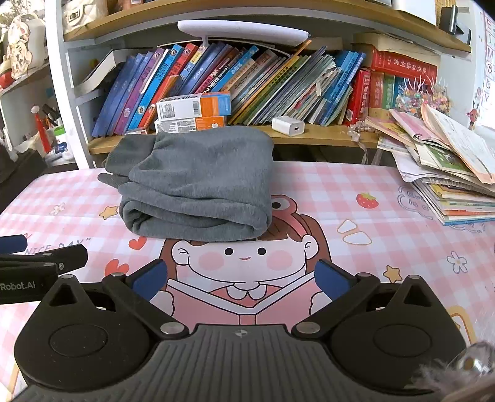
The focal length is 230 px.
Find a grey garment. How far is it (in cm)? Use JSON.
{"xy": [198, 185], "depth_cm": 25.2}
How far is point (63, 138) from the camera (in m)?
0.472
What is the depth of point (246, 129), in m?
0.344
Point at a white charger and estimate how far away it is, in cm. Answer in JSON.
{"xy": [287, 126], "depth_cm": 40.8}
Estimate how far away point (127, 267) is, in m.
0.240
